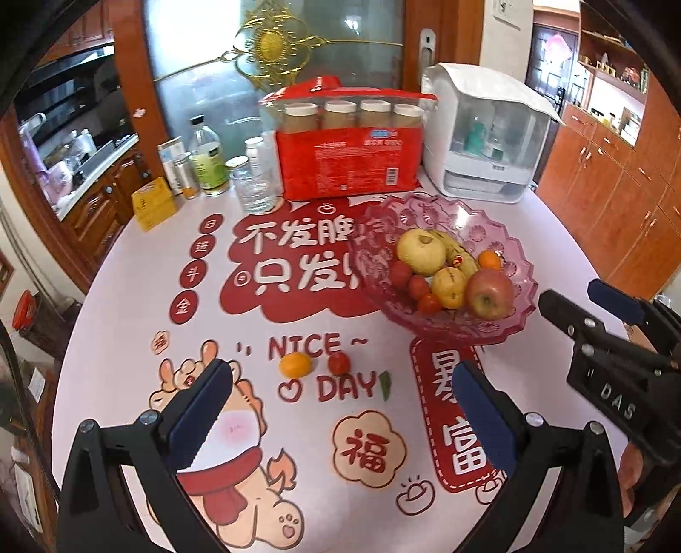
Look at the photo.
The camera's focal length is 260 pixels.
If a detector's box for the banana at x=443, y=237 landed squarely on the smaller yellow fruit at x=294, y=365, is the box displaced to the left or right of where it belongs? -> left
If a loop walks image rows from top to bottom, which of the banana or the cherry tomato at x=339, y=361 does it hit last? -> the cherry tomato
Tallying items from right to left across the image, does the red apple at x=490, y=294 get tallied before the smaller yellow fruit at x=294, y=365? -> yes
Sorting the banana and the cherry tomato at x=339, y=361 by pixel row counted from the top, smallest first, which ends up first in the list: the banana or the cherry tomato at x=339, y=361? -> the banana
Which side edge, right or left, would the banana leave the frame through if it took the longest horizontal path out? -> left
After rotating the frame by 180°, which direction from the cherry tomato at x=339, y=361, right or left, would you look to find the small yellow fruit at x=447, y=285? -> left
